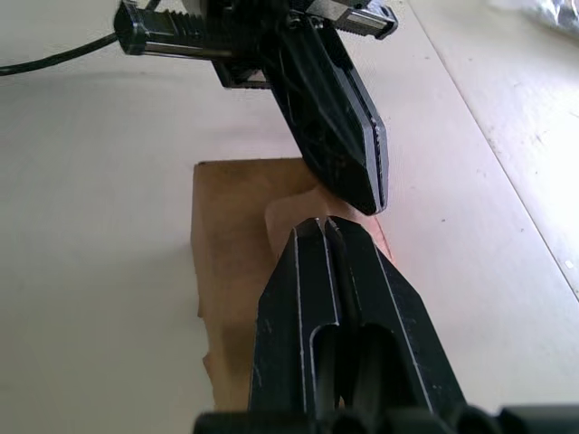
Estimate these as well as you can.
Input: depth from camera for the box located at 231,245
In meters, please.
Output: 0.114 m
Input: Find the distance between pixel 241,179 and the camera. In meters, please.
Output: 0.126 m
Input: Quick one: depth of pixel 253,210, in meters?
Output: 0.120 m
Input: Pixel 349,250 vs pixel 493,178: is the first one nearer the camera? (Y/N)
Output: Y
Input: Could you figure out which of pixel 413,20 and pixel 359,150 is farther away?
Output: Pixel 413,20
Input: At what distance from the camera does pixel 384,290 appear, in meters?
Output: 0.067 m
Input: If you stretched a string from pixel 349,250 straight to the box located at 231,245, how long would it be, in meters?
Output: 0.048 m
